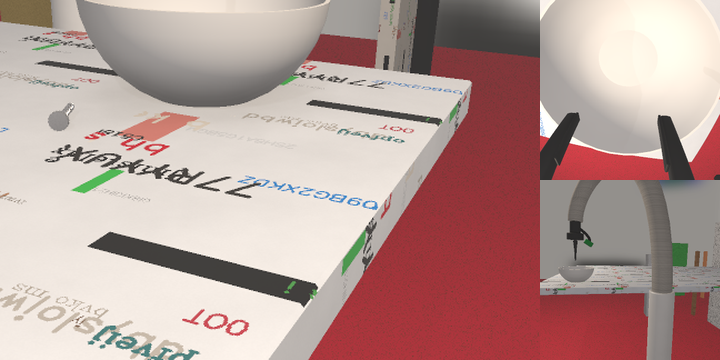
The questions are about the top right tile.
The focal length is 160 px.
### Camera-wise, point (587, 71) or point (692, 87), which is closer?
Point (692, 87).

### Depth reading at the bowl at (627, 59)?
0.185 m.

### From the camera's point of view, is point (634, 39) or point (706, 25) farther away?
Point (634, 39).

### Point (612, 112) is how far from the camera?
0.197 m.

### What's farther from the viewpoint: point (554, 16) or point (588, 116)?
Point (588, 116).

